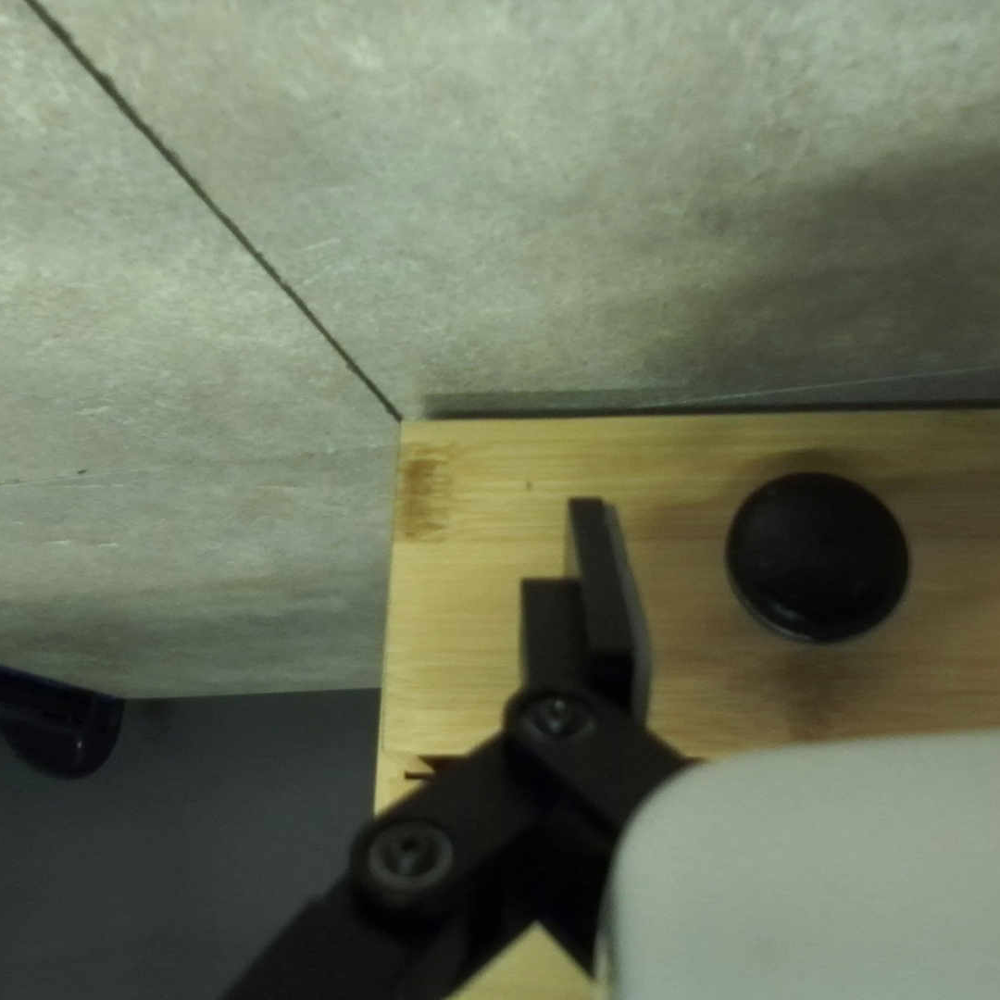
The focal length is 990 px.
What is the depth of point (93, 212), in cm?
16.1
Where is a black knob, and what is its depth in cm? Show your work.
Position in the image: (818, 556)
Edge pixels: (730, 528), (905, 586)
Apparent span = sqrt((905 - 730)^2 + (586 - 528)^2) = 184 px
Real span ≈ 3.4 cm
Depth = focal length * real span / apparent span = 990 * 3.4 / 184 = 18.3 cm
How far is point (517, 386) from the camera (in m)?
0.216
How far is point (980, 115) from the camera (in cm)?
13.8
